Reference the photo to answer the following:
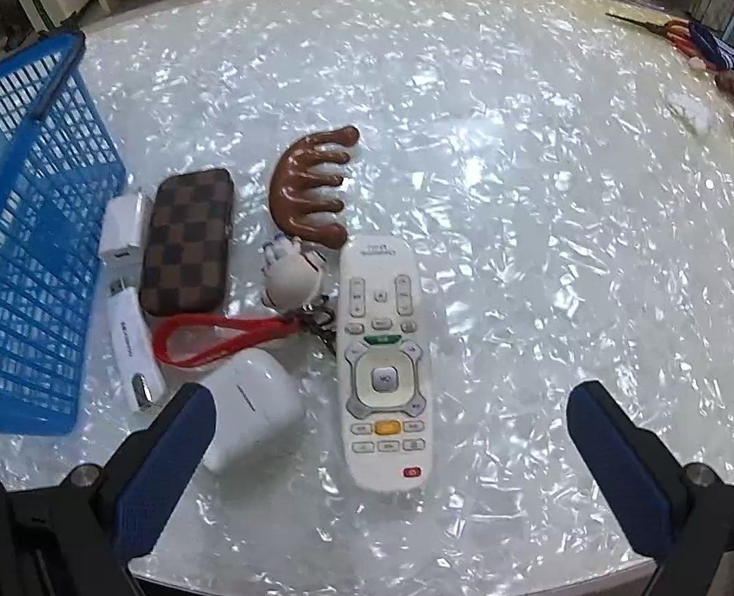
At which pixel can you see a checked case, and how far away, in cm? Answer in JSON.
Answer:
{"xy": [188, 243], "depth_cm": 25.4}

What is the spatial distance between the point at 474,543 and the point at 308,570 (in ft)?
0.298

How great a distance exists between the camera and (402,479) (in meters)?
0.192

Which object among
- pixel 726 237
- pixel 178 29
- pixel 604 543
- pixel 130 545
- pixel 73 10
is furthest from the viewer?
pixel 73 10

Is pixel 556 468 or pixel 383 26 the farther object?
pixel 383 26

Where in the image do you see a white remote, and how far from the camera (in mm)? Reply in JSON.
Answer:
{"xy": [386, 366], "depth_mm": 211}

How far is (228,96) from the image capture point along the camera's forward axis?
0.332m

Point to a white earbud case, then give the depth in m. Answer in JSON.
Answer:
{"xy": [250, 414], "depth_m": 0.200}

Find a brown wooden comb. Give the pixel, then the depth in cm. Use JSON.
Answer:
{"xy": [308, 182], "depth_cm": 27.5}

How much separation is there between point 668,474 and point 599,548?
0.183m

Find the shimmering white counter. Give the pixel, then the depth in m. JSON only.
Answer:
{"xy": [527, 209], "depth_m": 0.272}

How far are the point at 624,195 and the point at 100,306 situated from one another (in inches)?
15.62

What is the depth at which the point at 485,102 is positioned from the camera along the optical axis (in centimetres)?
31.5

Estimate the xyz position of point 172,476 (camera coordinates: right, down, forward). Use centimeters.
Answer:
(-4.5, 4.2, 8.4)

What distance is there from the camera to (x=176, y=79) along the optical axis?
1.148 ft

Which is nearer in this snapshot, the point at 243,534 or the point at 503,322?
the point at 243,534

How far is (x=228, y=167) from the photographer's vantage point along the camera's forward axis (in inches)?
11.78

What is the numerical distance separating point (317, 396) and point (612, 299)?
19.5 centimetres

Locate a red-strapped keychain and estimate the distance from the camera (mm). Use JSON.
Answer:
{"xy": [246, 339], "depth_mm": 227}

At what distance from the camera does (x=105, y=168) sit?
26.1 centimetres

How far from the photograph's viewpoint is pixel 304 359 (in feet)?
0.791

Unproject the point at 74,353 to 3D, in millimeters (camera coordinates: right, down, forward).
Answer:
(-196, 40, 231)

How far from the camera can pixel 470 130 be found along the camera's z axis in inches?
11.92
